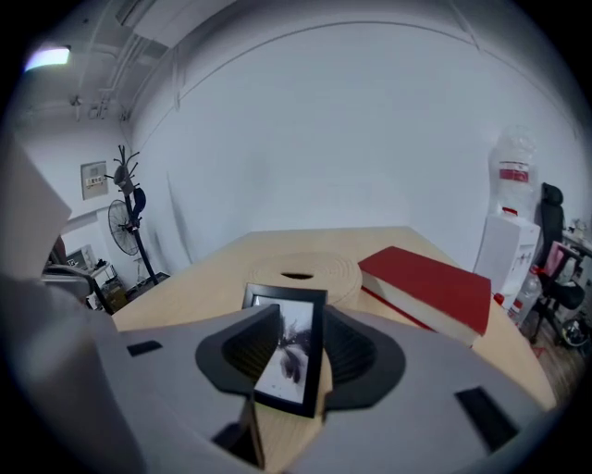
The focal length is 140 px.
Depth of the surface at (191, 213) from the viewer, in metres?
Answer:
1.130
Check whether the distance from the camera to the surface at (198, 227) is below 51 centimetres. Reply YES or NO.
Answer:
NO.
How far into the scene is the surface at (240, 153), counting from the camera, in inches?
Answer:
31.3
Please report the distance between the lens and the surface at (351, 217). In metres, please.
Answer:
0.742
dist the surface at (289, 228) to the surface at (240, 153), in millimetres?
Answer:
602
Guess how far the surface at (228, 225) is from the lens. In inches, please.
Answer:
40.8
